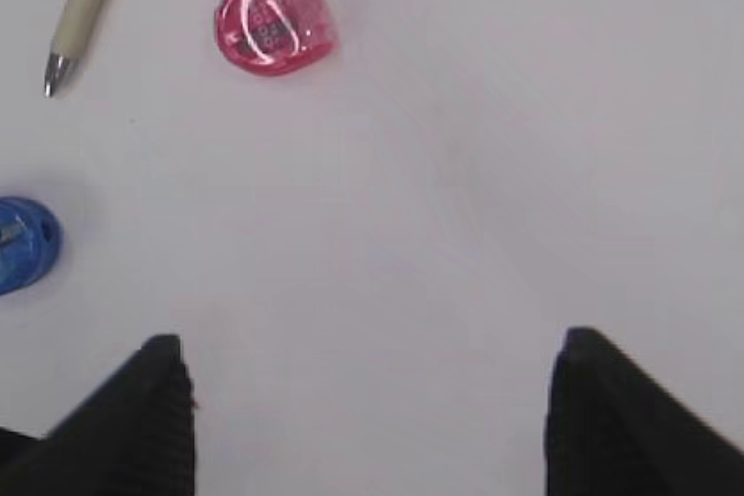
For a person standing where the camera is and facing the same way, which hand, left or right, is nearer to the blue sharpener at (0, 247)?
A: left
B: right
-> A: left
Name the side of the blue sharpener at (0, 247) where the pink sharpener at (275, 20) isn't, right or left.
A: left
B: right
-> A: left
